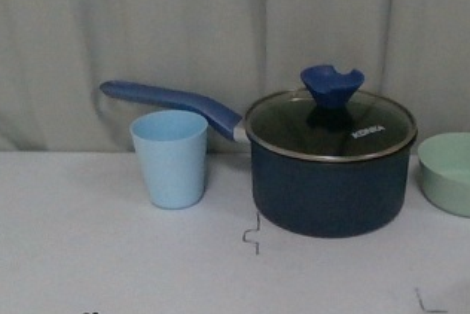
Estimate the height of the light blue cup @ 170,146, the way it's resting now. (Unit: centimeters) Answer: 8.1 centimeters
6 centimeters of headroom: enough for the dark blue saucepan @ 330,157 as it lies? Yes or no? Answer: no
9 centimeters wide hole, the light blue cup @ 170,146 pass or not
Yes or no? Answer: yes
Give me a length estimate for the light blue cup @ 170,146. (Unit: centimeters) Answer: 10.2 centimeters
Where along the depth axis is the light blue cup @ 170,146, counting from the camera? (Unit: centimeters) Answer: 56.9 centimeters
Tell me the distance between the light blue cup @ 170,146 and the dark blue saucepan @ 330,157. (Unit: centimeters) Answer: 15.7 centimeters
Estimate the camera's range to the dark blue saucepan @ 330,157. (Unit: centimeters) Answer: 52.3 centimeters
